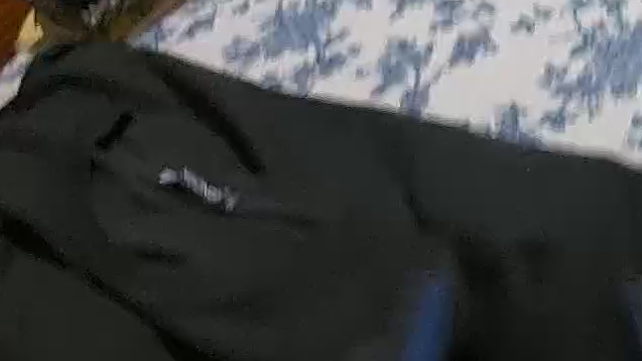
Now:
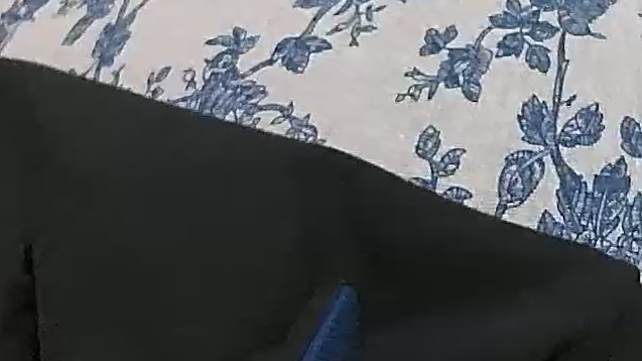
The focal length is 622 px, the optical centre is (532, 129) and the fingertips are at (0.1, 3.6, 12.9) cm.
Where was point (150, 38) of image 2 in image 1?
[448, 103]
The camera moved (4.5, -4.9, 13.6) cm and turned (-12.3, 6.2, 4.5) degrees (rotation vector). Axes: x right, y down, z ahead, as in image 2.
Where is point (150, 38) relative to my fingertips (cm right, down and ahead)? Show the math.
In image 1: (448, 103)
Lens distortion: too large to triangulate
Depth by eye ~ 17.9 cm
Right of the camera ~ -12.8 cm
Down from the camera ~ -3.0 cm
Offset = (right, down, depth) - fingertips = (-12.8, -3.0, 17.9) - (0.1, 3.6, 12.9) = (-12.9, -6.6, 5.0) cm
Would the fingertips close on that exact spot? no
